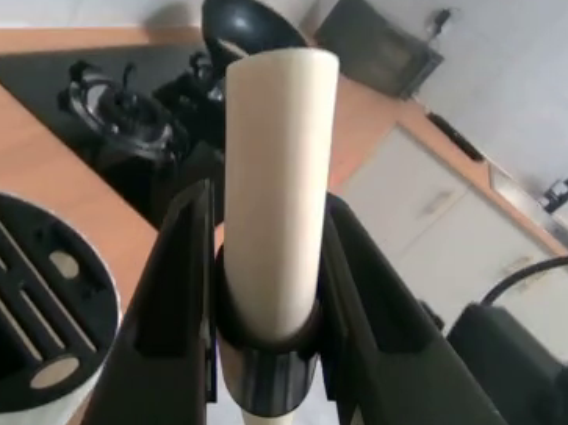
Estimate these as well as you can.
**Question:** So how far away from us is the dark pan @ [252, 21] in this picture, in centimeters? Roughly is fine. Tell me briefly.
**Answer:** The distance from the camera to the dark pan @ [252, 21] is 112 cm.

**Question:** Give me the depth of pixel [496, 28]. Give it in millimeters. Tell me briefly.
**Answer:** The z-distance from the camera to pixel [496, 28] is 1892 mm.

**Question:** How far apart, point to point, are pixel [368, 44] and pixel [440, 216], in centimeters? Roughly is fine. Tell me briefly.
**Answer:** The real-world distance between pixel [368, 44] and pixel [440, 216] is approximately 62 cm.

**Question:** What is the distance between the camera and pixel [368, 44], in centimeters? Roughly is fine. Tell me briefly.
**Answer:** Along the camera's viewing axis, pixel [368, 44] is 177 cm out.

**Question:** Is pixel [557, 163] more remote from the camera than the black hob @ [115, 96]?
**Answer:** Yes.

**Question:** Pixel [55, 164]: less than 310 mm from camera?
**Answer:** No.

